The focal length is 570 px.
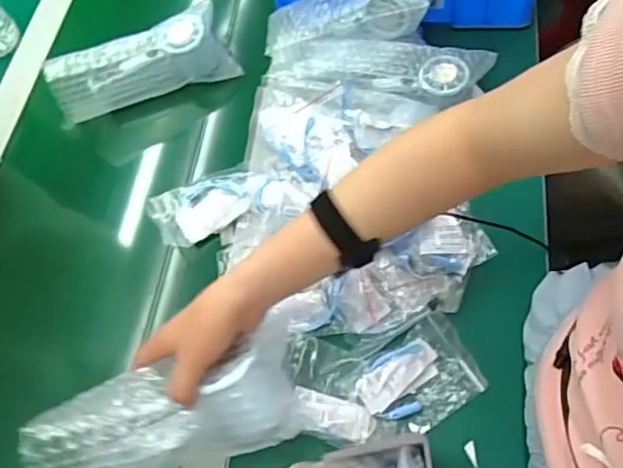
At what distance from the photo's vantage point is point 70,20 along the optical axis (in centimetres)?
92.7

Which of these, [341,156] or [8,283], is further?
[8,283]

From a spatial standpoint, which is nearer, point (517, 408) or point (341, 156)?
point (517, 408)

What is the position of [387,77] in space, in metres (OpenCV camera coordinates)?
(0.085, -0.175, 0.622)

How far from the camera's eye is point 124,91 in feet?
2.296

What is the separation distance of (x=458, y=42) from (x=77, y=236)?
0.614 m

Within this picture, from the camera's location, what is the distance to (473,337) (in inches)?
22.29

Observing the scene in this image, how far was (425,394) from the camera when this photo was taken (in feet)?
1.826

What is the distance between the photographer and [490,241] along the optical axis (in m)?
0.583

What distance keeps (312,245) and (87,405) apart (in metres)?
0.210

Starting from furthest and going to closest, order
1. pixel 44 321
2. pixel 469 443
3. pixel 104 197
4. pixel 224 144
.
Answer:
1. pixel 104 197
2. pixel 44 321
3. pixel 224 144
4. pixel 469 443

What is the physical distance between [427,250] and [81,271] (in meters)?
0.545

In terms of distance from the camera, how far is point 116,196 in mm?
1050

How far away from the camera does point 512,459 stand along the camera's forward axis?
1.729 ft

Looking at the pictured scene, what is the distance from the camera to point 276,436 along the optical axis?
17.71 inches

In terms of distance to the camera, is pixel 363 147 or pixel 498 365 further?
pixel 363 147

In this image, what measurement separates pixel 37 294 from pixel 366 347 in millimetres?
492

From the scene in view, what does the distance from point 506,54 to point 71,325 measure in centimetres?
71.4

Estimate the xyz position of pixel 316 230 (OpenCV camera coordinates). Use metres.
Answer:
(0.005, -0.003, 0.423)

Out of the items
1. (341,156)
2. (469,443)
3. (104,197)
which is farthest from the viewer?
(104,197)

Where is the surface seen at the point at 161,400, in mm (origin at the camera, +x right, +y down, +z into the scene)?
(-113, 125, 467)

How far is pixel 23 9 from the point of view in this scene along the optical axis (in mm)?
932

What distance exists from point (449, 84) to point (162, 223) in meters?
0.351
